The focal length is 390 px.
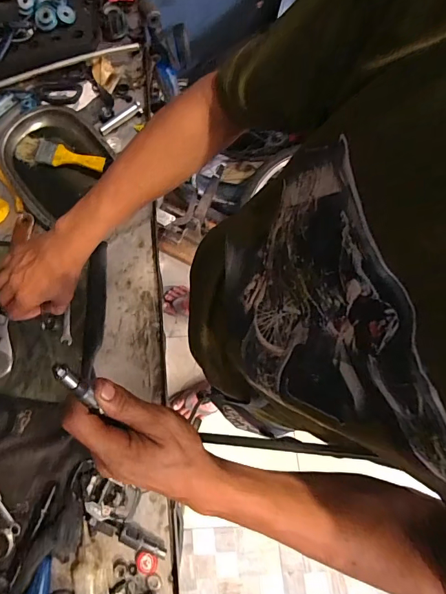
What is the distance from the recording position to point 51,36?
20.77 inches

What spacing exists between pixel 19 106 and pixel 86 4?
0.20 meters

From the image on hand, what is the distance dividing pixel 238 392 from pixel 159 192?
0.24 m

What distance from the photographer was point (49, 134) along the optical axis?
0.54m

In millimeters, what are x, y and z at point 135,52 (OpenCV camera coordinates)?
(-152, -406, 578)

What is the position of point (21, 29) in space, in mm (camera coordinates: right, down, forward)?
(-319, -423, 505)

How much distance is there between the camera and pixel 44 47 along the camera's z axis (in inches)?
20.84

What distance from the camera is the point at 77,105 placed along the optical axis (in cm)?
56.1

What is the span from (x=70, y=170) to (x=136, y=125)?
13.3 cm

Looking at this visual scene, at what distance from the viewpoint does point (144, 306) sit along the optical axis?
1.740 feet

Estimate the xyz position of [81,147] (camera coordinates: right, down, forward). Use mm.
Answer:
(-230, -237, 546)

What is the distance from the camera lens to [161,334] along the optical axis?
0.53 metres

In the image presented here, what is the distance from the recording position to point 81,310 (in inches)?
18.35

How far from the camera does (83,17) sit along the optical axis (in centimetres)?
53.3

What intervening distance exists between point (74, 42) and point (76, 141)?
0.17m

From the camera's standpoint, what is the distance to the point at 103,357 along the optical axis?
0.50 metres
